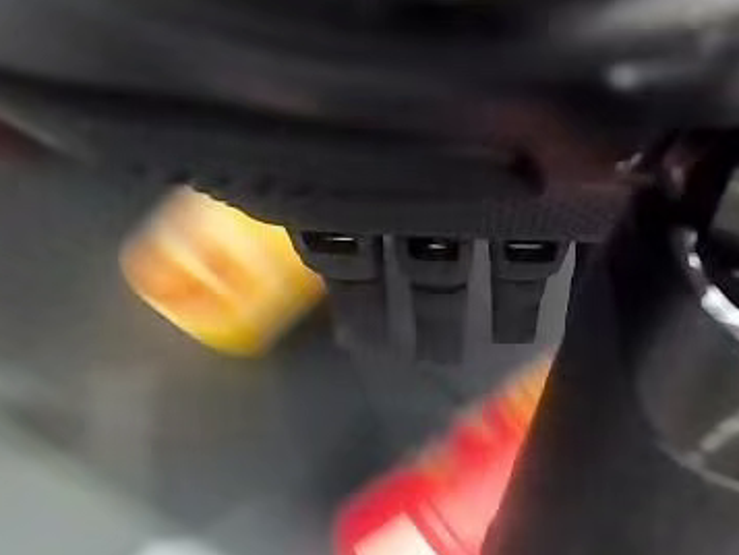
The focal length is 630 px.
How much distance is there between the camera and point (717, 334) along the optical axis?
0.044 m

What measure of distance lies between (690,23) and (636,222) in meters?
0.019

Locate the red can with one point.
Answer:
[429, 522]

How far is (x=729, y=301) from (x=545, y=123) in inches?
0.81

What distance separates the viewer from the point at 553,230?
0.072m

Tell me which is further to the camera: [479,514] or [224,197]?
[479,514]

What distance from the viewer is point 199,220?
0.282 meters

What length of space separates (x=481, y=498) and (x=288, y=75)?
0.695ft

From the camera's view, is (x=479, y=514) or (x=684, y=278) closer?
(x=684, y=278)

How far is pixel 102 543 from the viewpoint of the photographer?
20.2 centimetres

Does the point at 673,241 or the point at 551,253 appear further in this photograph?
the point at 551,253

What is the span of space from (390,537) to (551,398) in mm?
207

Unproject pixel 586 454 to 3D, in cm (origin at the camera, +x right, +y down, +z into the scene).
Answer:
(2.0, 1.7, 5.6)

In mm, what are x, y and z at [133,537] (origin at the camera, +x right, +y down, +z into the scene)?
(-72, 82, 209)

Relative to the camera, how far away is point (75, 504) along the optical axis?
8.12 inches

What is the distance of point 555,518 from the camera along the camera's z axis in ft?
0.194

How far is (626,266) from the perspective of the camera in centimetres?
5.5

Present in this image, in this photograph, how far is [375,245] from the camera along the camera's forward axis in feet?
0.441
